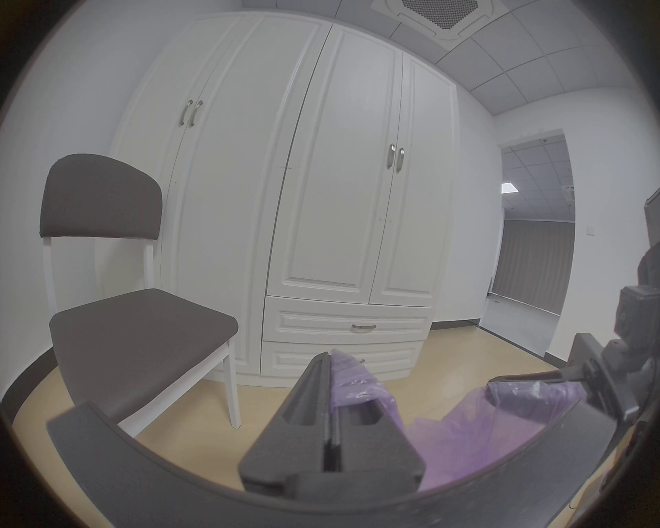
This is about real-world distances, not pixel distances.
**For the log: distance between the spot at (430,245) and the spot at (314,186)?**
I get 565 mm.

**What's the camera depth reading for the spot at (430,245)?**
Depth: 740 mm.

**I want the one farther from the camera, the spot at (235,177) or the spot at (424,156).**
The spot at (424,156) is farther.

